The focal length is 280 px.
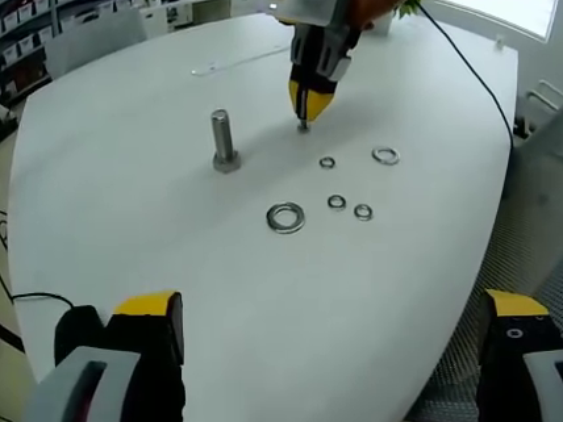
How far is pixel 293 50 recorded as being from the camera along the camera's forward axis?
29.6cm

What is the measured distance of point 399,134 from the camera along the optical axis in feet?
1.17

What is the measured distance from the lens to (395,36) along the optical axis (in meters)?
0.86

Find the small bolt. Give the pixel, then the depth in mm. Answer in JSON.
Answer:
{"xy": [304, 124], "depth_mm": 353}

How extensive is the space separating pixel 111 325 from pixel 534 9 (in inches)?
116.63

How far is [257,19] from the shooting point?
983 millimetres

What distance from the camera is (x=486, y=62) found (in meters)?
0.71

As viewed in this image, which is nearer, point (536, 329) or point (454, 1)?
point (536, 329)

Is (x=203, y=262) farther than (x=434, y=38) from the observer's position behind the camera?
No

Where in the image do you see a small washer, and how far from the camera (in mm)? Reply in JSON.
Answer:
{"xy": [337, 201], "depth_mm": 270}

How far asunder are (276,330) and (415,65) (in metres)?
0.71

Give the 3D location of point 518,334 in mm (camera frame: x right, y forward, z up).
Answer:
(74, 59, -45)

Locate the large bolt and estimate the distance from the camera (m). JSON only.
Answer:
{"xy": [225, 142], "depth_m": 0.280}

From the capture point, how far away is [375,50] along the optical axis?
0.67m

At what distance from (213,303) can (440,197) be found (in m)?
0.25

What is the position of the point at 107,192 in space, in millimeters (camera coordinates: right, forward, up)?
(-207, 281, 14)

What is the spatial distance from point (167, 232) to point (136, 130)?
21.8 centimetres

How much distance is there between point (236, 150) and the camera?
1.082 ft

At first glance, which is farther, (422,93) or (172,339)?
(422,93)

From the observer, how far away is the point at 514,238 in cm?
22.2
